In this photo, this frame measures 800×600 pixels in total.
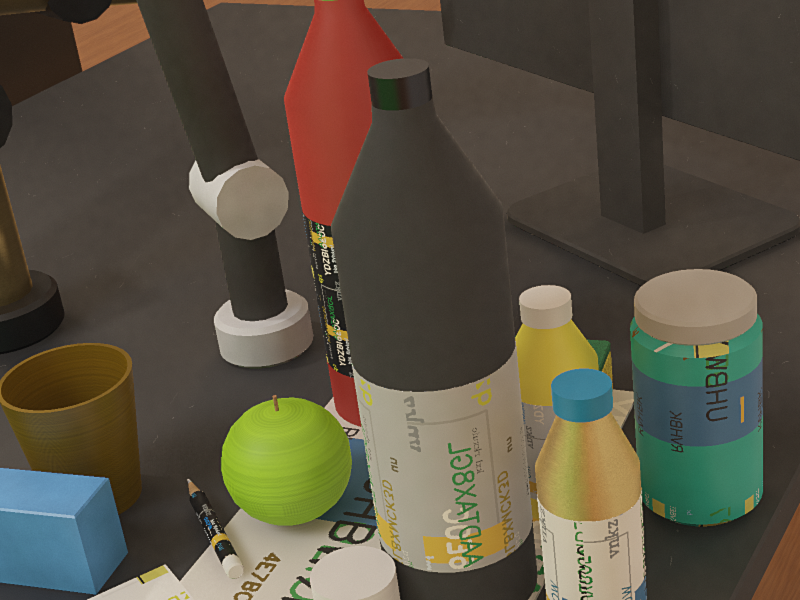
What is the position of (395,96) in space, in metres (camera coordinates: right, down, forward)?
(-0.002, -0.097, 0.667)

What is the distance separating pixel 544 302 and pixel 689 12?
378mm

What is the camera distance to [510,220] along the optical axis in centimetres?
125.0

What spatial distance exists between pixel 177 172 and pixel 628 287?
558mm

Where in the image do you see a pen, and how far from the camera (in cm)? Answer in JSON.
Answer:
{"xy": [215, 532], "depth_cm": 86.9}

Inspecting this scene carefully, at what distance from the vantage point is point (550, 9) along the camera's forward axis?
1228 millimetres

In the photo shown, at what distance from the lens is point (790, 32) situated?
0.998m

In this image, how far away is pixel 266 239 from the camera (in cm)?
104.7

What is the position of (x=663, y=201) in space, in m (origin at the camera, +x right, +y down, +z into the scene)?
(0.222, -0.083, 1.181)

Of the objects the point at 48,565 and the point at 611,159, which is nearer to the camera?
the point at 48,565

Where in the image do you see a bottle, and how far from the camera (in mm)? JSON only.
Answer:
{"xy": [589, 496], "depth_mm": 692}

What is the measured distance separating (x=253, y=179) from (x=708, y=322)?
0.378 meters

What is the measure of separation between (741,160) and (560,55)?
215 mm

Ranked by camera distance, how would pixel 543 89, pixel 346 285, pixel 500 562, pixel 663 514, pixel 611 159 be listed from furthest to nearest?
pixel 543 89 → pixel 611 159 → pixel 663 514 → pixel 500 562 → pixel 346 285

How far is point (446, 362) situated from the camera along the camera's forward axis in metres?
0.701

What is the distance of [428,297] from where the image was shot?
2.243 feet

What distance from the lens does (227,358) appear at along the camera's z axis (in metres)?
1.081

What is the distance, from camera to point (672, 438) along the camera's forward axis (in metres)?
0.809

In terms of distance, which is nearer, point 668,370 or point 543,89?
point 668,370
